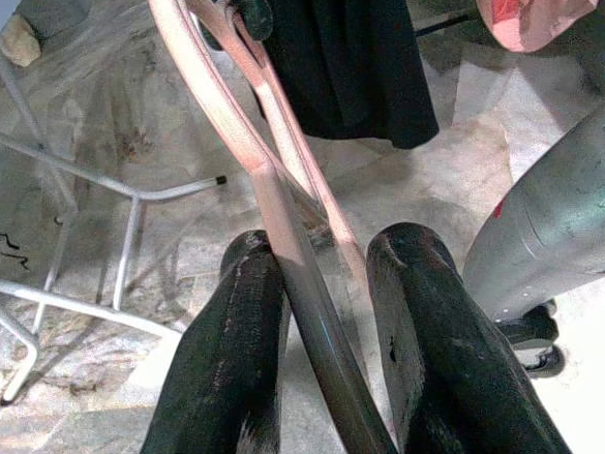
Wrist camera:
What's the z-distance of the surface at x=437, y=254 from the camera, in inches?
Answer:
Approximately 3.2 in.
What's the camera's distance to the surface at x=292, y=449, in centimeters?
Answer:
Close to 78.6 cm.
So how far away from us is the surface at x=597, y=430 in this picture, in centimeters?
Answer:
67.4 cm.
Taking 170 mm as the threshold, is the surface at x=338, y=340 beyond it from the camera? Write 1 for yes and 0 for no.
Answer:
0
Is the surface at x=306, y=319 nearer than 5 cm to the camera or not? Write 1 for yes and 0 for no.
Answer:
0
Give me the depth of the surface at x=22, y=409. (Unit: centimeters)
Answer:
99.5 cm from the camera.
